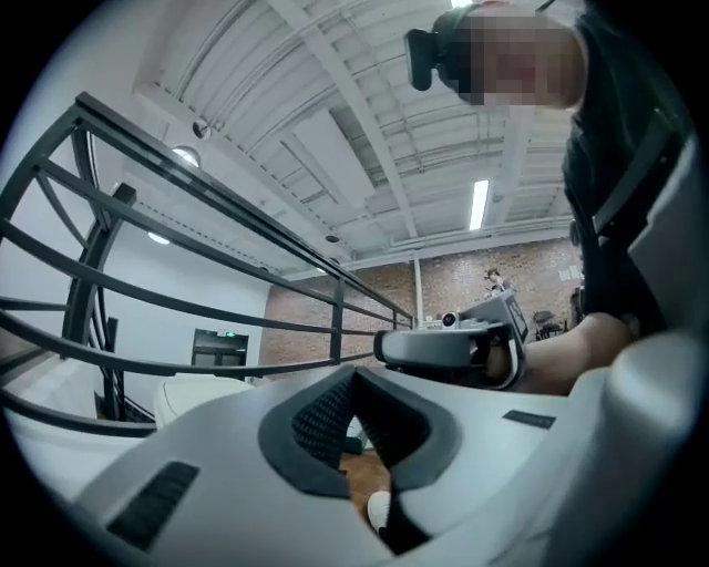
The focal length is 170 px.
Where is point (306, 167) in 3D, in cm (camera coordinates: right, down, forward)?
(-84.0, -195.0, 247.7)

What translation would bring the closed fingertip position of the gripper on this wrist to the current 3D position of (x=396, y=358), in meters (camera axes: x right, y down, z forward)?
(0.022, 0.003, 0.004)

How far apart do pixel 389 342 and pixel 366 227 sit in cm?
420.3

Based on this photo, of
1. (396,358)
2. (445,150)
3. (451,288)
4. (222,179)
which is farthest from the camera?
(451,288)

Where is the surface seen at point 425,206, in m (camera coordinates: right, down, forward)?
(1.477, -1.578, 3.186)

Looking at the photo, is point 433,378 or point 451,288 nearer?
point 433,378

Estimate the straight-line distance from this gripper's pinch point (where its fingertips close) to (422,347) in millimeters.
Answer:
41

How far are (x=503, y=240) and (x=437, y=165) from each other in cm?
292.2

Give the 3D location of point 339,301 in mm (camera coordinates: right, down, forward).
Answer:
(-108, 138, 1127)

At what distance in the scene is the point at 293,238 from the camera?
0.78 m

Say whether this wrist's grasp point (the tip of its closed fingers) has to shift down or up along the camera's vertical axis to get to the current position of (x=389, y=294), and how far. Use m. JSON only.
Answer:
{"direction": "down", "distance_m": 0.304}

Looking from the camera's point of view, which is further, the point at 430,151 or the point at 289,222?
the point at 289,222

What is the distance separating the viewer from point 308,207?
3.69 m

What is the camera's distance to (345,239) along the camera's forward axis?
4639 mm

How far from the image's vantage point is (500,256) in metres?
3.57

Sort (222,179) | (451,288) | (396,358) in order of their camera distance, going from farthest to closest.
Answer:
(451,288), (222,179), (396,358)

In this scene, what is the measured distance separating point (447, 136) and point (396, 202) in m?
1.62

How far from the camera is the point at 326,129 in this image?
1.73 m

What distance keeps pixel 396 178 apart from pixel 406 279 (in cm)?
278.0

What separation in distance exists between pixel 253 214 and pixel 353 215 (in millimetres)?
3537

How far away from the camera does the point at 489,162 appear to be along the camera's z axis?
205.7 centimetres

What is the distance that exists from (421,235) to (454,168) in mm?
2038

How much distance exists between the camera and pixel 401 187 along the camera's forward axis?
2723mm

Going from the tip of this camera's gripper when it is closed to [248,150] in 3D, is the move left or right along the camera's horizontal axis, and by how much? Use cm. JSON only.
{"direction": "left", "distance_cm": 189.9}

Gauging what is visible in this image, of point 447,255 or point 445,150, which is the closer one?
point 445,150

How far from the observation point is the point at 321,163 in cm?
224.2

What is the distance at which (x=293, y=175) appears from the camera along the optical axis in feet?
9.28
